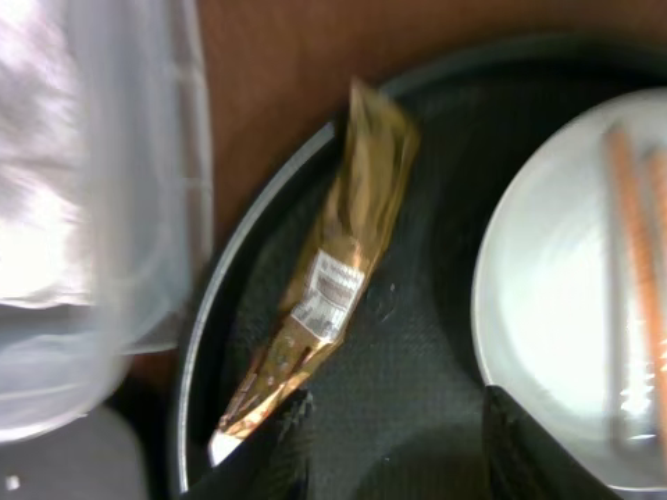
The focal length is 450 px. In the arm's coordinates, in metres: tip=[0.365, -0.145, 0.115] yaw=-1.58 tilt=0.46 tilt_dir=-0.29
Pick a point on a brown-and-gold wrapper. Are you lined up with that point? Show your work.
Brown-and-gold wrapper: at (348, 242)
Spot straight below the gripper: (365, 317)
Gap right in the picture ≈ -0.008 m
Gap up in the picture ≈ 0.035 m
Picture right, in the arm's axes = (cos(yaw), sin(yaw)) = (cos(-1.58), sin(-1.58)) = (-0.009, -1.000)
Picture up, in the arm's axes = (-sin(yaw), cos(yaw)) = (1.000, -0.009)
Move = gap right × picture right + gap up × picture up = -0.008 × (-0.009, -1.000) + 0.035 × (1.000, -0.009) = (0.035, 0.008) m
Target = tip + move = (0.365, -0.145) + (0.035, 0.008) = (0.400, -0.137) m
Length of the move = √(0.035² + 0.008²) = 0.036 m
Lined up (within 0.02 m)? 0.036 ≥ 0.02, so no
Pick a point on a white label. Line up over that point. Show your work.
White label: at (335, 279)
Spot straight below the gripper: (365, 317)
Gap right in the picture ≈ -0.013 m
Gap up in the picture ≈ 0.021 m
Picture right, in the arm's axes = (cos(yaw), sin(yaw)) = (cos(-1.58), sin(-1.58)) = (-0.009, -1.000)
Picture up, in the arm's axes = (-sin(yaw), cos(yaw)) = (1.000, -0.009)
Move = gap right × picture right + gap up × picture up = -0.013 × (-0.009, -1.000) + 0.021 × (1.000, -0.009) = (0.021, 0.013) m
Target = tip + move = (0.365, -0.145) + (0.021, 0.013) = (0.386, -0.132) m
Length of the move = √(0.021² + 0.013²) = 0.025 m
Lined up to begin with (within 0.02 m)? 0.025 ≥ 0.02, so no
